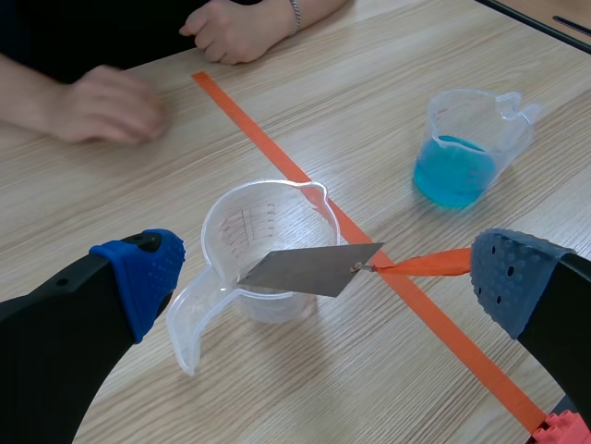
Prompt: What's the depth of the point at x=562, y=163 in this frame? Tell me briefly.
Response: Somewhere near 42.4 cm.

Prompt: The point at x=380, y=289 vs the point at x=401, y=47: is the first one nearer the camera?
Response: Yes

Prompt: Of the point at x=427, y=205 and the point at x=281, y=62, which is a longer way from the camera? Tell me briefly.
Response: Looks like the point at x=281, y=62.

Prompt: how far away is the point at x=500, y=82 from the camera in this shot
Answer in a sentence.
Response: It's 51.3 cm away.

